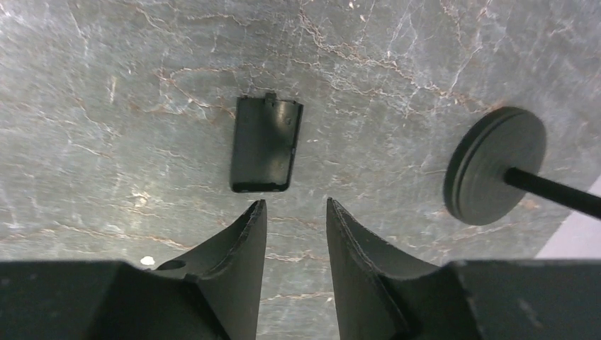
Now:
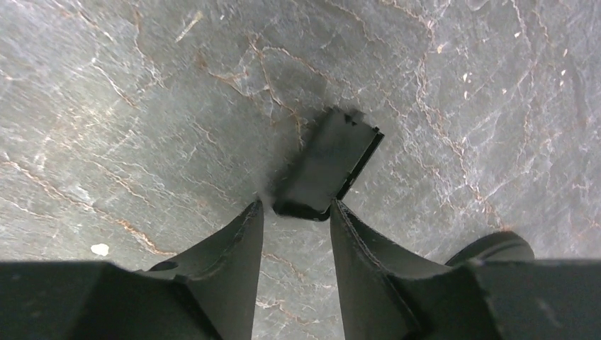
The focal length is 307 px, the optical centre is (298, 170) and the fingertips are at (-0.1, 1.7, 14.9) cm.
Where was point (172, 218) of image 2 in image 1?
[182, 220]
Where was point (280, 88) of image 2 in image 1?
[201, 96]
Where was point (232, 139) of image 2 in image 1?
[189, 147]
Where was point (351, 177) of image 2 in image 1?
[294, 145]
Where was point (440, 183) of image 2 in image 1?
[391, 99]
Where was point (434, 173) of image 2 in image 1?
[379, 94]
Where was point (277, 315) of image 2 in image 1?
[313, 263]
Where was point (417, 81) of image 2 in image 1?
[309, 32]
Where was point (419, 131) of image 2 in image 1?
[338, 68]
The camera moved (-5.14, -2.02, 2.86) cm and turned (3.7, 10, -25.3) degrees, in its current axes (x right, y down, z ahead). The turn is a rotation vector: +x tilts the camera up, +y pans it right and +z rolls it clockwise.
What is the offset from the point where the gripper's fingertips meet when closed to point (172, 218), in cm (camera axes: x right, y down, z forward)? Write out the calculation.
Same point in image 1: (182, 220)
Lens distortion: small
Without the rotation = (182, 220) rotated by (-3.7, -10, 25.3) degrees = (100, 173)
Disparity in x = 100 - 172 = -72 px
Pixels from centre = 100 - 298 = -198 px
Depth = (focal length · move right - pixels from centre · move ahead) / disparity = (307 · (-5.14) - (-198) · 2.86) / (-72) = (-1577.98 - (-566.28)) / (-72) = -1011.7 / (-72) = 14.1 cm
Right of the camera = (x - centre x) · depth / focal length = (172 - 298) · 14.1 / 307 = -5.8 cm
Down from the camera = (y - centre y) · depth / focal length = (218 - 170) · 14.1 / 307 = 2.2 cm
Offset = (right, down, depth) - fingertips = (-5.8, 2.2, 14.1) - (-0.1, 1.7, 14.9) = (-5.7, 0.5, -0.8) cm
If I closed now, would that point be between the fingertips? no
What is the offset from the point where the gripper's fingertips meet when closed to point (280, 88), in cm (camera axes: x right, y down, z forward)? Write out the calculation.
Same point in image 1: (201, 96)
Lens distortion: small
Without the rotation = (201, 96) rotated by (-3.7, -10, 25.3) degrees = (182, 65)
Disparity in x = 182 - 280 = -98 px
Pixels from centre = 182 - 298 = -116 px
Depth = (focal length · move right - pixels from centre · move ahead) / disparity = (307 · (-5.14) - (-116) · 2.86) / (-98) = (-1577.98 - (-331.76)) / (-98) = -1246.22 / (-98) = 12.7 cm
Right of the camera = (x - centre x) · depth / focal length = (280 - 298) · 12.7 / 307 = -0.7 cm
Down from the camera = (y - centre y) · depth / focal length = (88 - 170) · 12.7 / 307 = -3.4 cm
Offset = (right, down, depth) - fingertips = (-0.7, -3.4, 12.7) - (-0.1, 1.7, 14.9) = (-0.6, -5.1, -2.2) cm
If I closed now, would that point be between the fingertips? no
